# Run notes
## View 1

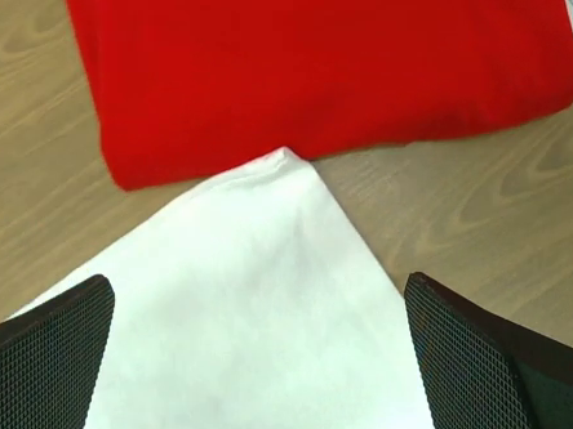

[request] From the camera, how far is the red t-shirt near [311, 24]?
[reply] It's 26.0 centimeters away.
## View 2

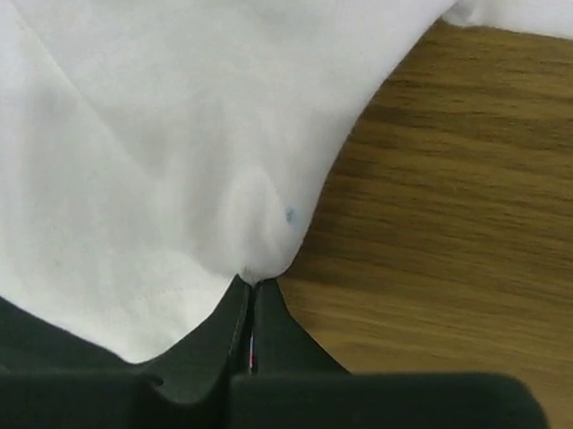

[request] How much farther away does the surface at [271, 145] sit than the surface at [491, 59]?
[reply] By about 2.3 centimeters.
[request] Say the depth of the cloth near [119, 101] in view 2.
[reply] Looks like 12.5 centimeters.
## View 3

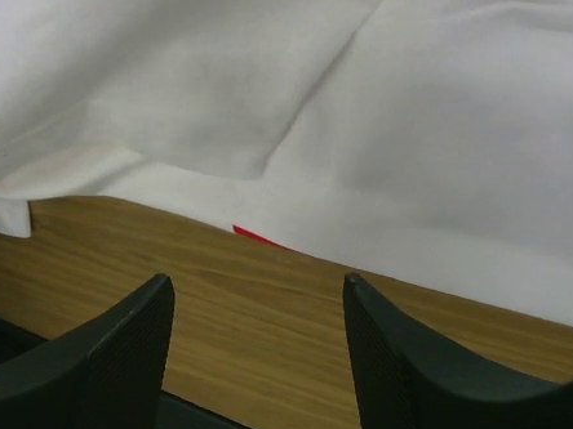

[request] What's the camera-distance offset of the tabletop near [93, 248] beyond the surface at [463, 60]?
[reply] Just about 12.8 centimeters.
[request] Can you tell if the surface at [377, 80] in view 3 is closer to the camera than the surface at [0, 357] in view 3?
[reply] Yes.
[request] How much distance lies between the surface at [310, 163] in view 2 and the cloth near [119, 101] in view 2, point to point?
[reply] About 5.0 centimeters apart.
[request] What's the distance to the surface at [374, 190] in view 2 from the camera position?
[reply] Around 12.5 centimeters.
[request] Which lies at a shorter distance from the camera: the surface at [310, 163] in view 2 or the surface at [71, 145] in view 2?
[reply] Looks like the surface at [310, 163] in view 2.
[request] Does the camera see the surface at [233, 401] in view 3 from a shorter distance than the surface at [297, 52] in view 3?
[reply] No.
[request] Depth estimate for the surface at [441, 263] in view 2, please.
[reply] 13.3 centimeters from the camera.
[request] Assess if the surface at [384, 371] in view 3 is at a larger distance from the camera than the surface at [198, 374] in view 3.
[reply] No.
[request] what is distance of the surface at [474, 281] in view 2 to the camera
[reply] That's 13.3 centimeters.
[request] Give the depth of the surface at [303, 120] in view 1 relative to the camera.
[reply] Depth: 26.4 centimeters.
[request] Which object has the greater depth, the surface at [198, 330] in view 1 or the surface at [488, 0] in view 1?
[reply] My answer is the surface at [198, 330] in view 1.
